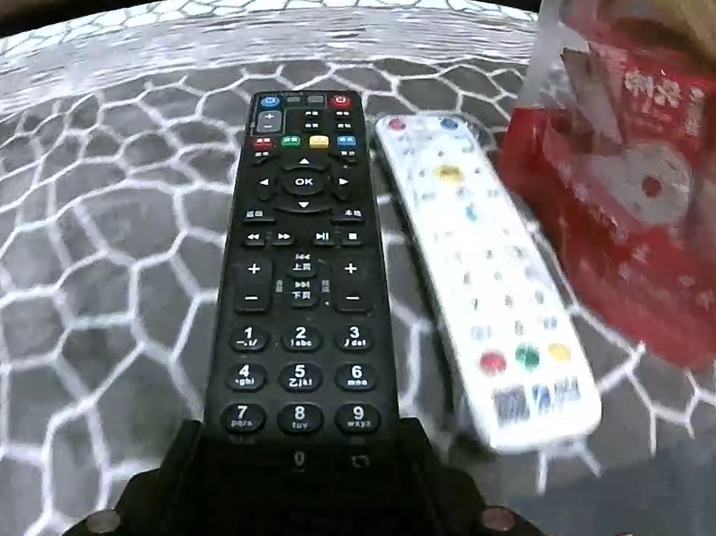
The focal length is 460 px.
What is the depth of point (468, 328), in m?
0.136
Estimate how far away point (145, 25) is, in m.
0.277
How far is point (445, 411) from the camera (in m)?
0.132
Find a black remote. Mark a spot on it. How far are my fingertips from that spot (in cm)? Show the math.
Where the fingertips would meet: at (302, 436), depth ≈ 13.1 cm
Black remote: at (302, 416), depth ≈ 11.3 cm
Ahead = object depth - fingertip depth = 11.3 - 13.1 = -1.8 cm
Right of the fingertips ≈ 0.0 cm
Down from the fingertips ≈ -1.0 cm
Distance = √(ahead² + right² + down²) = √((-1.8)² + 0.0² + (-1.0)²) = 2.1 cm
